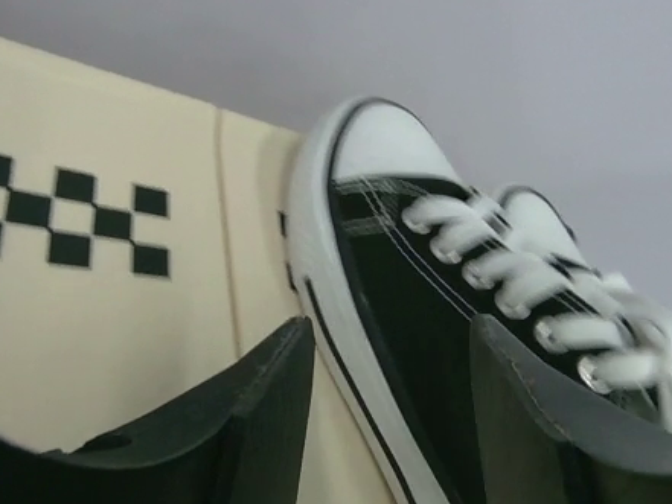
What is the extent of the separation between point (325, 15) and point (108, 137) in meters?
0.180

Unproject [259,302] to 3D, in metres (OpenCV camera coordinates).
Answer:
(-0.027, 0.018, 0.214)

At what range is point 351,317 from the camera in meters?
0.200

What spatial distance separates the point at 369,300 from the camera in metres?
0.205

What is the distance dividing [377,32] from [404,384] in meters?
0.243

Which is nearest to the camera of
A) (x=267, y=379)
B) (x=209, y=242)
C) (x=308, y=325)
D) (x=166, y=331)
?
(x=267, y=379)

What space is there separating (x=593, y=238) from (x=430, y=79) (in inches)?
10.85

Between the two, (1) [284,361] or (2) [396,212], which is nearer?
(1) [284,361]

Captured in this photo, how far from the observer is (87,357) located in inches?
6.83

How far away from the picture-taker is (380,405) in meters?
0.194

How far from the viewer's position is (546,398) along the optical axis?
0.089 m

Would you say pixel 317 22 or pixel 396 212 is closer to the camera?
pixel 396 212

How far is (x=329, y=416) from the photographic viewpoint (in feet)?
0.666

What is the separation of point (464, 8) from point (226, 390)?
1.042 feet

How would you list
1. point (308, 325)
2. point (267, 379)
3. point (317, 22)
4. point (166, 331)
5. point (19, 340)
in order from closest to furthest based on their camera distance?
point (267, 379)
point (308, 325)
point (19, 340)
point (166, 331)
point (317, 22)

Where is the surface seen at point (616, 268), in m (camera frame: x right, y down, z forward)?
(0.301, 0.018, 0.616)

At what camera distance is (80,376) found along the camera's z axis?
169 millimetres

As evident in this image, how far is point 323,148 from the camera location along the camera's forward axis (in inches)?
9.12

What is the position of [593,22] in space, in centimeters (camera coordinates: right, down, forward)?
(16.3, -14.6, 36.3)

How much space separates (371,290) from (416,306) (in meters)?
0.017

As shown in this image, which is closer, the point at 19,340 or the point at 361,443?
the point at 19,340

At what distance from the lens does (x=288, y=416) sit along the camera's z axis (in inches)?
4.59

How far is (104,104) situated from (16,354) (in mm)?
97
